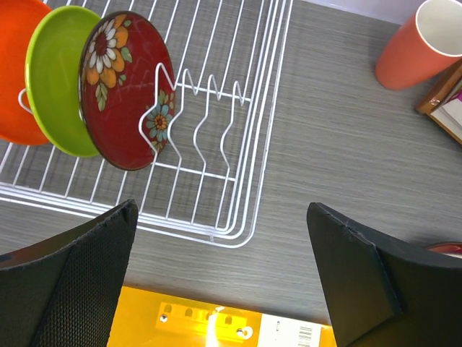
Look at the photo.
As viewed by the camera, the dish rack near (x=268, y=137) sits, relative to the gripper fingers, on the right.
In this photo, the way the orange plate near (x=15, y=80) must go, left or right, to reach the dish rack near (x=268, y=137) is right.
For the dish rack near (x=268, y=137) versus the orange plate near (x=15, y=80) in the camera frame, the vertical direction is down.
